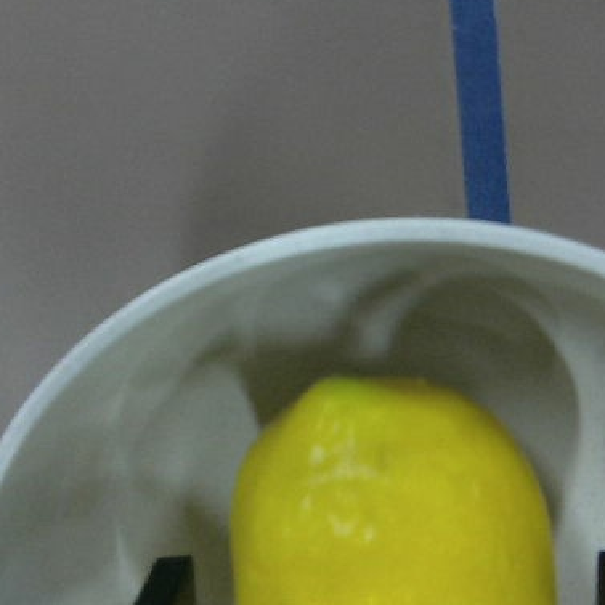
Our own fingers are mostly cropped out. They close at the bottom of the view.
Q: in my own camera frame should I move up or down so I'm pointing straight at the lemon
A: up
